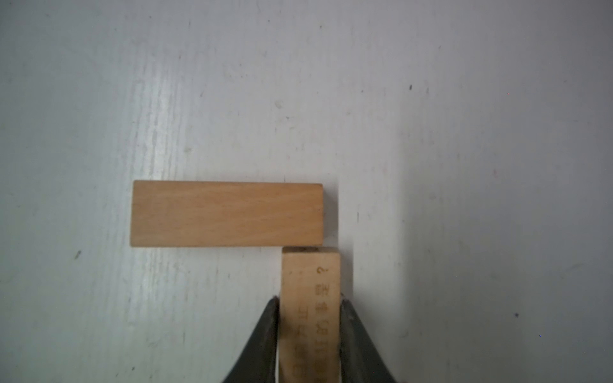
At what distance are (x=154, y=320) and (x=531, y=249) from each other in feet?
0.61

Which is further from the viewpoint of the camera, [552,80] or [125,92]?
[552,80]

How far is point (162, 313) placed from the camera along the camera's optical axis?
3.68 inches

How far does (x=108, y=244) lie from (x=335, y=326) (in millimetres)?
102

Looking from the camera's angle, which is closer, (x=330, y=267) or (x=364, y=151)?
(x=330, y=267)

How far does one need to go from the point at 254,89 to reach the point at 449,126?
10.2cm

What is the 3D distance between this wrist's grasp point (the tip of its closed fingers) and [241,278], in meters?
0.03

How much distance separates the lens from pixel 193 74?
0.335 ft

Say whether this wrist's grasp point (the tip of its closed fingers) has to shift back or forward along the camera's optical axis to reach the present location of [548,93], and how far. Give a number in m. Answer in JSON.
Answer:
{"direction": "forward", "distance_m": 0.026}

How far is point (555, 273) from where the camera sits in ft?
0.37

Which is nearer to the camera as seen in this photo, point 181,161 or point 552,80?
point 181,161

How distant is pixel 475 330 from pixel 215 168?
0.483 ft

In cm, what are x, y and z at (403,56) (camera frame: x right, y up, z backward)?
(5.2, 6.7, -11.4)

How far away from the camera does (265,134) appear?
0.10m

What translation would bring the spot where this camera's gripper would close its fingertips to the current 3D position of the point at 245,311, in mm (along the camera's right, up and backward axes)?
(-28, 0, -2)

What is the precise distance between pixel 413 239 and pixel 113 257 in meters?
0.14

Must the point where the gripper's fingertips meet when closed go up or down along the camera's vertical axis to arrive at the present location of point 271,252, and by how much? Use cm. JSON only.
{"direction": "up", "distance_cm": 2.4}

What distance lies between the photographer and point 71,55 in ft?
0.32

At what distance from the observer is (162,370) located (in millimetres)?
92

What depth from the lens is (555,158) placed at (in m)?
0.12

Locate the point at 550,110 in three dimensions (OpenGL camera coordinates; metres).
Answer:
(0.138, 0.042, -0.121)

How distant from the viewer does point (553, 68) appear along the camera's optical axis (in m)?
0.12

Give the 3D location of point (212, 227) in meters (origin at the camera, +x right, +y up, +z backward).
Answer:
(-0.037, -0.013, -0.085)

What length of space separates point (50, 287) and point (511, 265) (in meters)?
0.21

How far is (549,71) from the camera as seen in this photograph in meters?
0.12
